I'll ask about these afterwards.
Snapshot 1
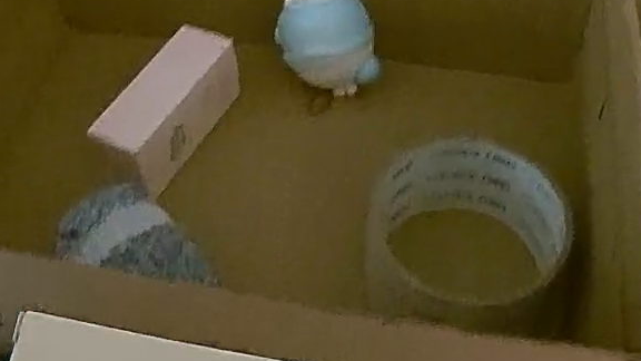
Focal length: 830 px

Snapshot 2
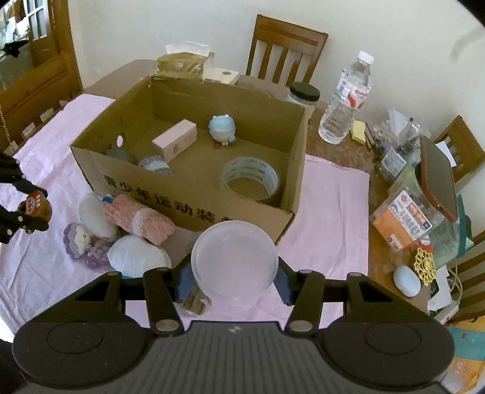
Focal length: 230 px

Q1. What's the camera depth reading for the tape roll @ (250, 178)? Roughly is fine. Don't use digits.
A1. Thirty-six centimetres.

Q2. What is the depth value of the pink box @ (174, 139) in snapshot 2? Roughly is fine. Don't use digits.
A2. Thirty-four centimetres.

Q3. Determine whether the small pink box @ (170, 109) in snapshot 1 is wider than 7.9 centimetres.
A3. No.

